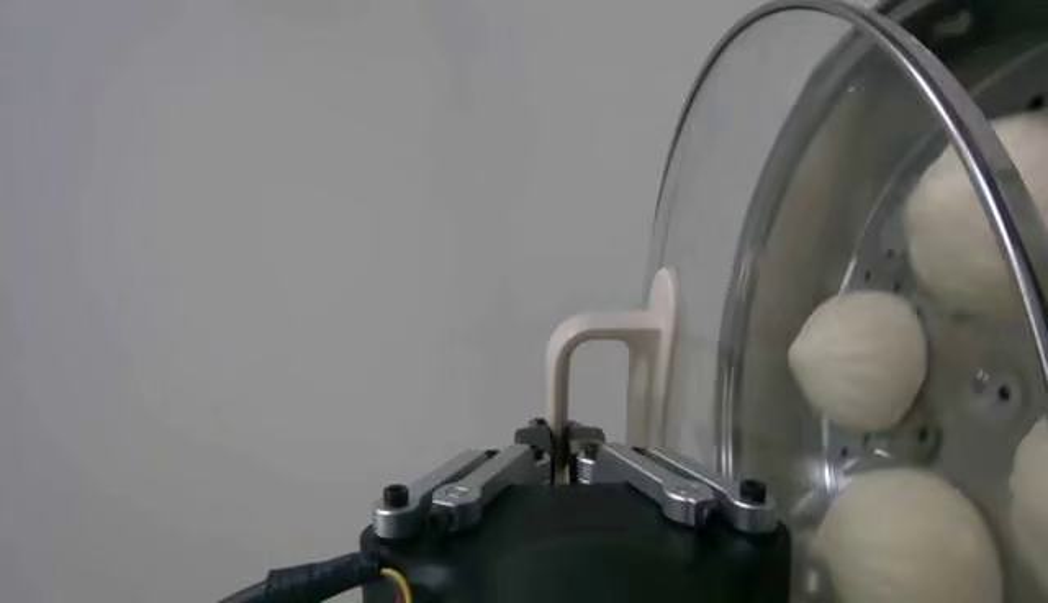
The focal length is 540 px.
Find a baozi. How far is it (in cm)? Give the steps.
Location: (860, 358)
Endpoints: (821, 414), (904, 302)
Size in pixels = √((904 - 821)² + (414 - 302)²) = 139 px
True size ≈ 7.2 cm
Distance = focal length · true size / size in pixels = 540 · 7.2 / 139 = 28.0 cm
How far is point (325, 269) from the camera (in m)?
0.590
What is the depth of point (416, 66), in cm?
55.1
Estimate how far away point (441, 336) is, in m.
0.593
